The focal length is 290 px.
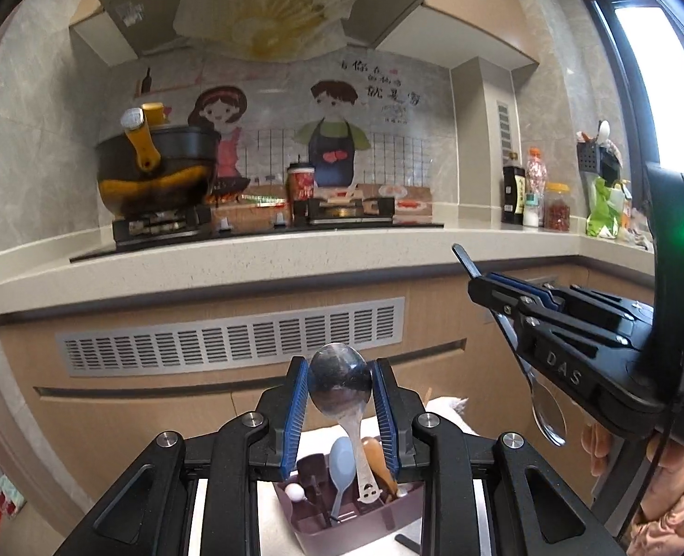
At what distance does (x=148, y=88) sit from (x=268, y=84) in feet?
1.436

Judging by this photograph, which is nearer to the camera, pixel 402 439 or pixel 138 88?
pixel 402 439

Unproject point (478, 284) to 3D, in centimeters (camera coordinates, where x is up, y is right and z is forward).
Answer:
(-0.4, 9.0, 17.4)

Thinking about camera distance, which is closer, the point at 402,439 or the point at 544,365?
the point at 402,439

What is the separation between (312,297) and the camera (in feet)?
1.323

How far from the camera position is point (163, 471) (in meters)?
0.048

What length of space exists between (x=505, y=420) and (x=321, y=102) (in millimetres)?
1176

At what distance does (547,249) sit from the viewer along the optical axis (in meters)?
0.513

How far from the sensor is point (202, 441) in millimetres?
67

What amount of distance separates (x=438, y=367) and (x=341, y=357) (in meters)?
0.446

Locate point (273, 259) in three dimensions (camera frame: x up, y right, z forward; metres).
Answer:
(0.024, -0.086, 0.350)

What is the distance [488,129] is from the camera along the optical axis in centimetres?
85.7

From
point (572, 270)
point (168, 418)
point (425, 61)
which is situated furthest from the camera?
point (425, 61)

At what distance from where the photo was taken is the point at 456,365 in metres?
0.525

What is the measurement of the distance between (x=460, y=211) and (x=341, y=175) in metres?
0.518

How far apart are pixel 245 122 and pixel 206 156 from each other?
388mm

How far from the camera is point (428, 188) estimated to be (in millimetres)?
1044

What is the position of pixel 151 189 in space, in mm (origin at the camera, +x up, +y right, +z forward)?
(172, -360, 437)

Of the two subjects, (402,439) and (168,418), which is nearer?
(402,439)

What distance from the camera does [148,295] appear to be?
0.329 m

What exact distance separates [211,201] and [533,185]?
3.579 feet

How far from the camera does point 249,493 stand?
48 mm

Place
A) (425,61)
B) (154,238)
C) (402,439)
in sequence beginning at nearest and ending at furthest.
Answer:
(402,439)
(154,238)
(425,61)
